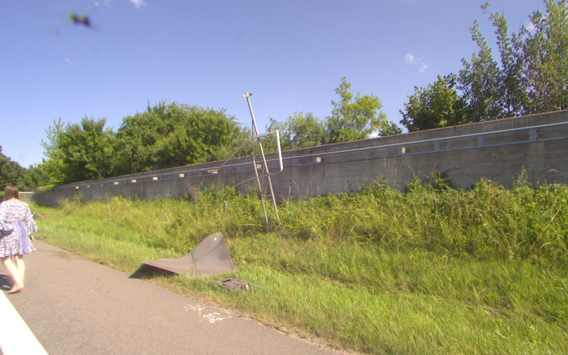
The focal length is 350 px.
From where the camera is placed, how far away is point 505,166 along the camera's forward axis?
7.09 meters

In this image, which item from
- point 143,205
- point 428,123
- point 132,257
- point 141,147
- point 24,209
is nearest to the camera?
point 24,209

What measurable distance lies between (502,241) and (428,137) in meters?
2.94

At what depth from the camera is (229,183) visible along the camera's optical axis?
13194mm

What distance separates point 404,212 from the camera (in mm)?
7447

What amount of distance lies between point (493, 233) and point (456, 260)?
0.75 meters

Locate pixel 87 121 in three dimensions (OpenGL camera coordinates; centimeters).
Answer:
(-1514, 417, -2668)

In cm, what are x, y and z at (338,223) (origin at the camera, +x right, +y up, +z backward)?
(131, -107, -844)

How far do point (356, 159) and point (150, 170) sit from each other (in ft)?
42.2

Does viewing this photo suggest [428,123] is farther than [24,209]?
Yes

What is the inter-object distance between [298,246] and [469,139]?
4280 millimetres

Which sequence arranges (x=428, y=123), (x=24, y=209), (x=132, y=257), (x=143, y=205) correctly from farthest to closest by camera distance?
(x=143, y=205) → (x=428, y=123) → (x=132, y=257) → (x=24, y=209)

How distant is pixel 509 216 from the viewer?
6187 mm

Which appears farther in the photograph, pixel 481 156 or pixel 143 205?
pixel 143 205

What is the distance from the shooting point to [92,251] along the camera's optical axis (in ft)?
31.7

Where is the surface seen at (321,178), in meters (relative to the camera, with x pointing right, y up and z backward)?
(1.07, -0.03, -10.16)

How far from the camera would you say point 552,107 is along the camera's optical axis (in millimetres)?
7579

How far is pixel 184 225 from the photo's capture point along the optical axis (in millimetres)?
11838

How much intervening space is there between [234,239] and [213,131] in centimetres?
844

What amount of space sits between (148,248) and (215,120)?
26.2 ft

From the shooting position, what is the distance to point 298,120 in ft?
37.8

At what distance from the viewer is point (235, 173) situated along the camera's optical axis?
12.9m

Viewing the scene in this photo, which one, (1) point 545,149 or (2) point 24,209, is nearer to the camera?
(2) point 24,209
